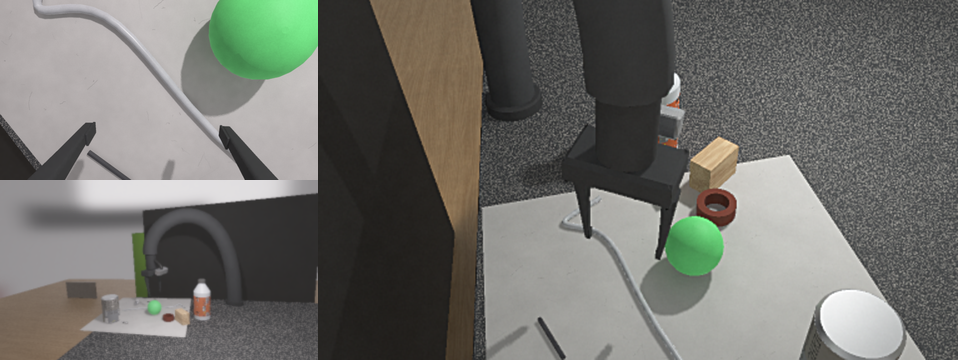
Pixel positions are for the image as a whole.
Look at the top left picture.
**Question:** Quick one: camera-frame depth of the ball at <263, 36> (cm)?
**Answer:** I'd estimate 11.1 centimetres.

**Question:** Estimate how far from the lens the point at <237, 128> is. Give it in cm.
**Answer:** Somewhere near 19.7 centimetres.

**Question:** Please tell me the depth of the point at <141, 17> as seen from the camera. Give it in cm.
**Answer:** The camera is 17.6 centimetres from the point at <141, 17>.

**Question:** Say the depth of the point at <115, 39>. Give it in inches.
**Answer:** 7.2 inches, roughly.

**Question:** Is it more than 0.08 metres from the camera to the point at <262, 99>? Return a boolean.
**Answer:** true

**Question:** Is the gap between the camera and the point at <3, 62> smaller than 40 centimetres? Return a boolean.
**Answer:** true

